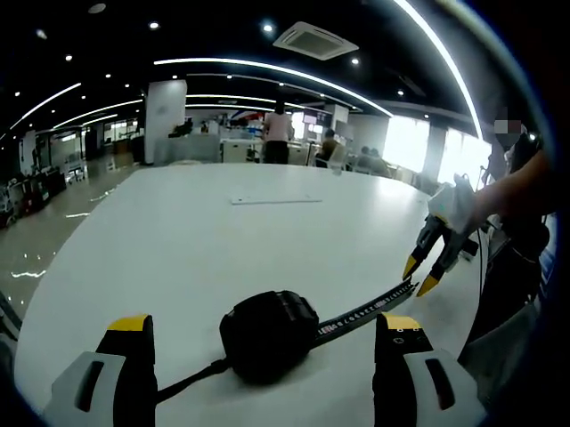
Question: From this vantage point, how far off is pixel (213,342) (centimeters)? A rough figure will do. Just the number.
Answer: 17

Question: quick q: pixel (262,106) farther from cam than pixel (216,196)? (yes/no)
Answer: Yes

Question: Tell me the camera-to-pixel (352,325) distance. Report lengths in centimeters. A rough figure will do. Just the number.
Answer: 20

